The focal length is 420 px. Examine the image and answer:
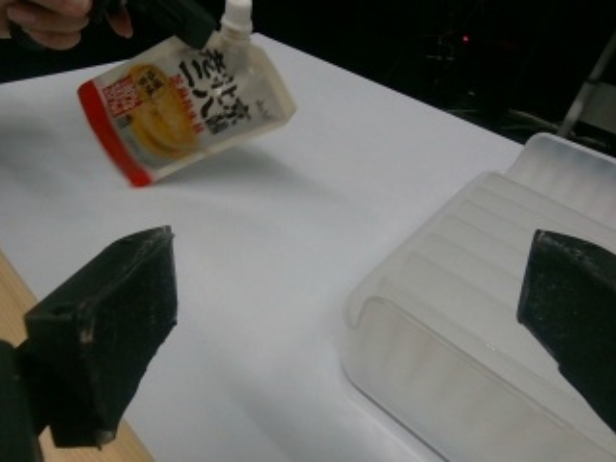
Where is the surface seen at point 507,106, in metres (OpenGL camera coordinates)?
(0.957, 0.598, -2.008)

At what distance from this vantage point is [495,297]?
0.829 ft

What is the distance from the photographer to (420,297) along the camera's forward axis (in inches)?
9.52

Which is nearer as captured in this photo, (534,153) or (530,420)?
(530,420)

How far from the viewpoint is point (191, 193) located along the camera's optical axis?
36.9cm

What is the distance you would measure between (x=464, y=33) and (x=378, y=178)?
1.932m

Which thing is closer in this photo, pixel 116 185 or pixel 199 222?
pixel 199 222

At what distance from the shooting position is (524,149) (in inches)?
12.98

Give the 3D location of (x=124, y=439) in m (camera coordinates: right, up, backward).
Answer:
(-0.093, -0.106, -0.211)

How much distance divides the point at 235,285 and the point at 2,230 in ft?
0.606

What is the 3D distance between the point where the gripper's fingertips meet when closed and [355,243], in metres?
0.230

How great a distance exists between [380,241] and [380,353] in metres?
0.157

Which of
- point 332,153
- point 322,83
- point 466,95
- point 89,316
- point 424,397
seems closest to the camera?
point 89,316

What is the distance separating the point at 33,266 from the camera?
288 mm

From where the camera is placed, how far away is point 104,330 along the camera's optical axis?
6.4 cm

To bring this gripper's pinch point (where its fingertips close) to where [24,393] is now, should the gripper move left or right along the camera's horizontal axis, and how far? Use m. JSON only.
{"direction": "left", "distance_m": 0.045}

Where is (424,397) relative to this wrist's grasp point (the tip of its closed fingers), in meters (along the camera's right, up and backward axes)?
(0.046, -0.071, -0.082)

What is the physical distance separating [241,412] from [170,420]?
1.47 inches

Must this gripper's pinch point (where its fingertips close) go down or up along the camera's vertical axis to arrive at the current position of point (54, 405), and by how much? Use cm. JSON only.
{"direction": "down", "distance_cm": 2.0}

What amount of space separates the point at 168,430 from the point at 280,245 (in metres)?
0.155

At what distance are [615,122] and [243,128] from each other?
1.719 metres

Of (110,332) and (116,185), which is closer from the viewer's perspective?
(110,332)

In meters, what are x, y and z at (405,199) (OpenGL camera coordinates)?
(0.091, 0.030, -0.395)

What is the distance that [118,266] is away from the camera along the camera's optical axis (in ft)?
0.238

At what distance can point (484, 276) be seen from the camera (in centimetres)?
25.6

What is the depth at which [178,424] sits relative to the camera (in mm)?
219

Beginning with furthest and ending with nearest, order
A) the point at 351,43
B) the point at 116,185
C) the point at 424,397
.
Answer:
the point at 351,43, the point at 116,185, the point at 424,397
